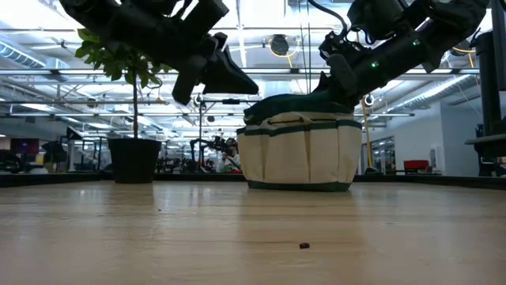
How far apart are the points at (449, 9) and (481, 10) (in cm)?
5.5
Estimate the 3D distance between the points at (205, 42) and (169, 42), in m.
0.05
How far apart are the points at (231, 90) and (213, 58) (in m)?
0.05
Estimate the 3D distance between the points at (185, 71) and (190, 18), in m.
0.08
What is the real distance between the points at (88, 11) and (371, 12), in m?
0.39
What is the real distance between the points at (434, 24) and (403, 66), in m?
0.07
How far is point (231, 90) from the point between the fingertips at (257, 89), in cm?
4.0
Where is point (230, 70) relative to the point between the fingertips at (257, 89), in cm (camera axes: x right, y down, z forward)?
-3.7, -1.9, -3.2
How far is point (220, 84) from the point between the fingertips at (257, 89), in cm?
5.5
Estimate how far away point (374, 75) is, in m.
0.38
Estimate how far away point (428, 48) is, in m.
0.36
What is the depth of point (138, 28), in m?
0.33
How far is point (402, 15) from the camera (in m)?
0.37
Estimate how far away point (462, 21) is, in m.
0.35
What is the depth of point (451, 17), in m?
0.35
